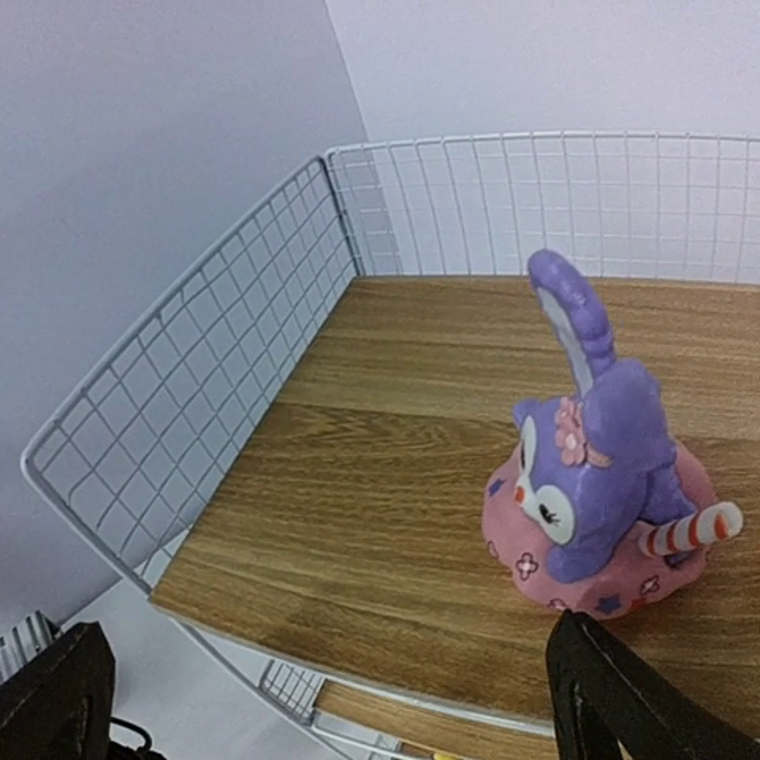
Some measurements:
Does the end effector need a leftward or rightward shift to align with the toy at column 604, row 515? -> right
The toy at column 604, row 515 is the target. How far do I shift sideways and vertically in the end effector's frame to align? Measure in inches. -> right: 2.2 in, up: 0.8 in
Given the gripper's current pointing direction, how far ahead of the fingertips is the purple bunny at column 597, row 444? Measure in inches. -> roughly 0.6 in
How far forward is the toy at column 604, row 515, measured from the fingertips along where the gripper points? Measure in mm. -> roughly 14 mm
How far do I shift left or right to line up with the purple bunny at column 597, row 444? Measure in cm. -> right: 5.0 cm
